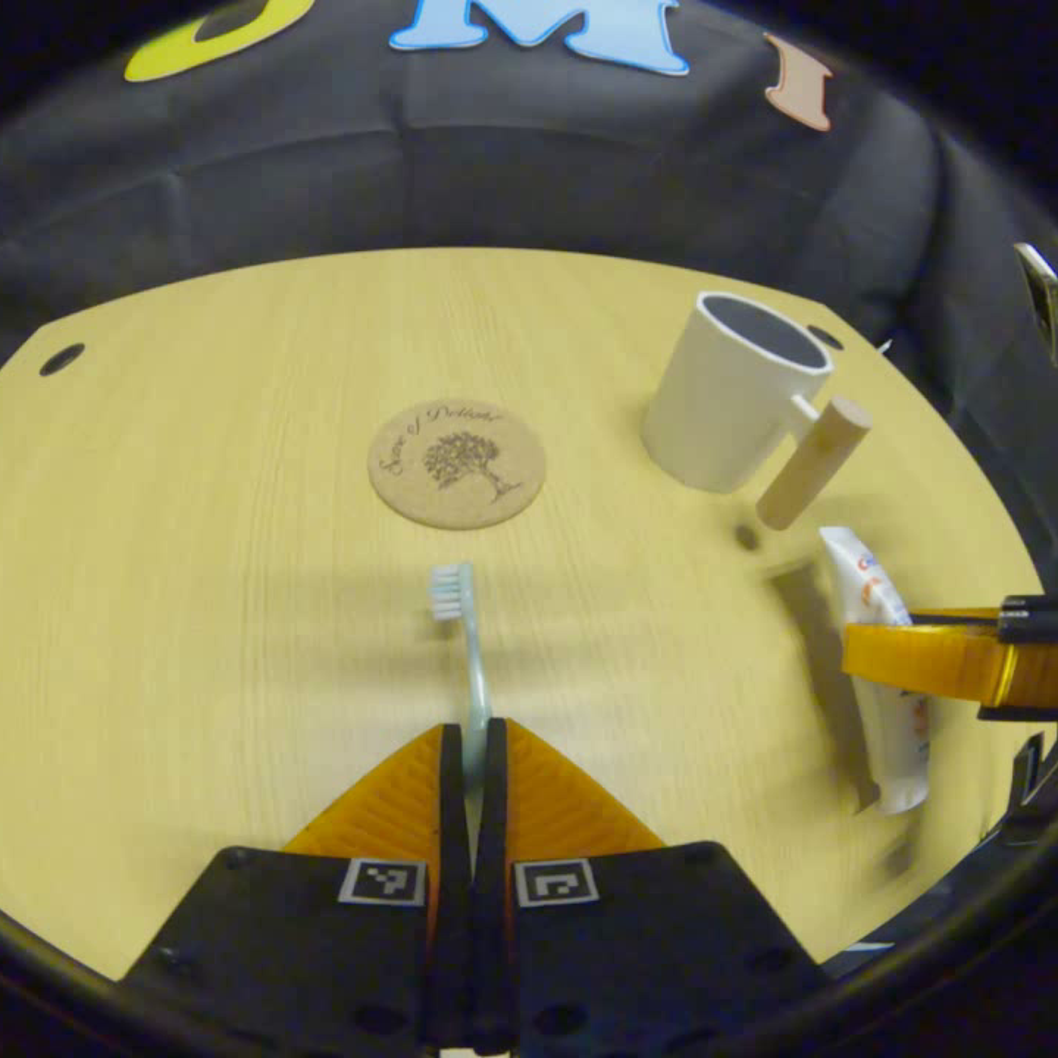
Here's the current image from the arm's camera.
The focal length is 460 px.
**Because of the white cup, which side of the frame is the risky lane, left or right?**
right

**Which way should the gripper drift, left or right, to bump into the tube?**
right

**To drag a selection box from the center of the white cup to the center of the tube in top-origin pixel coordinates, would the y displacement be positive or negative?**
positive

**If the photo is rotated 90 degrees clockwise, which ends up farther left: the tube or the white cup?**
the tube

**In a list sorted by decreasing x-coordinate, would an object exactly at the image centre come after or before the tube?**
after

